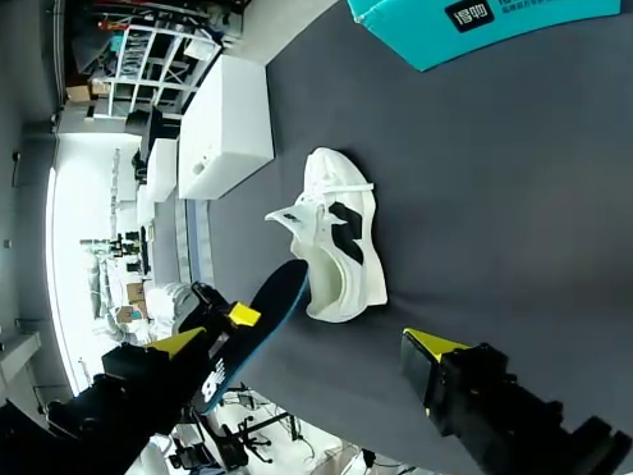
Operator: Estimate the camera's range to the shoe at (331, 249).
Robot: 14.5 in
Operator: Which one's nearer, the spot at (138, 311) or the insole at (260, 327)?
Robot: The insole at (260, 327)
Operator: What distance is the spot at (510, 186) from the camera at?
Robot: 10.4 in
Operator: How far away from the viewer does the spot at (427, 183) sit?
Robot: 13.9 in
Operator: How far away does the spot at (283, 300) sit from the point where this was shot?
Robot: 13.8 in
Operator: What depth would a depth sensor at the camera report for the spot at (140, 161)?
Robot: 131.7 in
